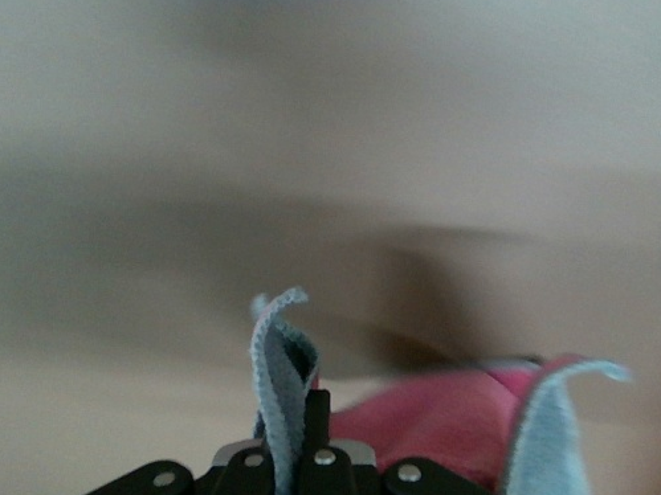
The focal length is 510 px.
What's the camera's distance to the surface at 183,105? 0.222 m, roughly.
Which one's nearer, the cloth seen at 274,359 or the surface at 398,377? Closer: the cloth seen at 274,359
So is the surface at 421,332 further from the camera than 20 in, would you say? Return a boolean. false
